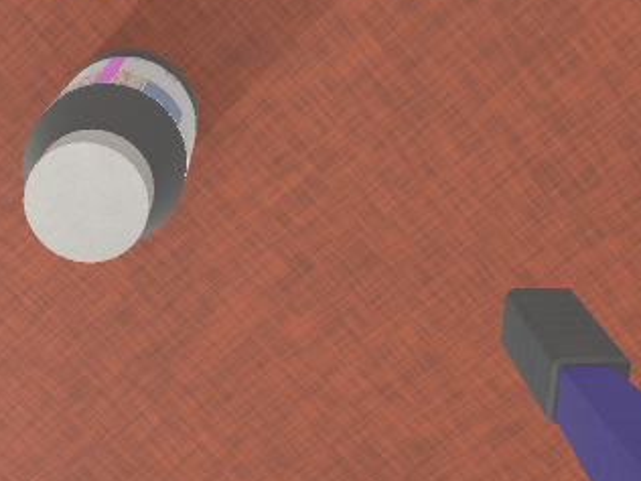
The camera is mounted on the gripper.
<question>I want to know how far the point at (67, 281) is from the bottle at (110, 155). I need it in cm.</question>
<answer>12.2</answer>
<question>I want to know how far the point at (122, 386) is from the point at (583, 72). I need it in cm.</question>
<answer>18.6</answer>
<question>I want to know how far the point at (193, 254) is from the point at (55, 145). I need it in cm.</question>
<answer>11.2</answer>
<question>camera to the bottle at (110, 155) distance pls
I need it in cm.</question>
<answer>23.9</answer>
